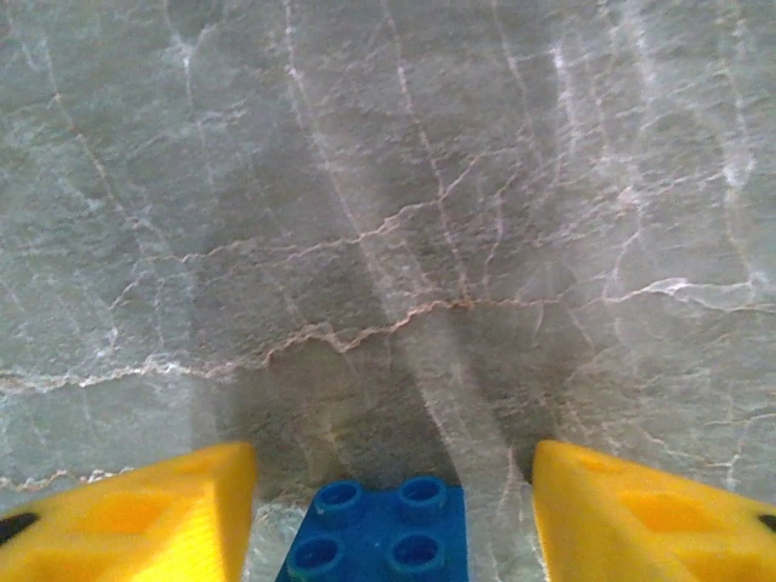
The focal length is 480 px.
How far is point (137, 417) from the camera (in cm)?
10.2
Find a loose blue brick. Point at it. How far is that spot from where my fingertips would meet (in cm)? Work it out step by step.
Where the fingertips would meet: pixel (394, 465), depth ≈ 9.3 cm
Loose blue brick: pixel (382, 534), depth ≈ 8.5 cm
Ahead = object depth − fingertip depth = 8.5 − 9.3 = -0.8 cm
Right of the fingertips ≈ -0.2 cm
Down from the fingertips ≈ 0.9 cm
Distance = √(ahead² + right² + down²) = √((-0.8)² + (-0.2)² + 0.9²) = 1.2 cm
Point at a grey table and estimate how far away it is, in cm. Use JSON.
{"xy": [401, 220], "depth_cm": 8.8}
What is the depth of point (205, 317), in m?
0.096
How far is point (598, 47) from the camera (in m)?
0.080
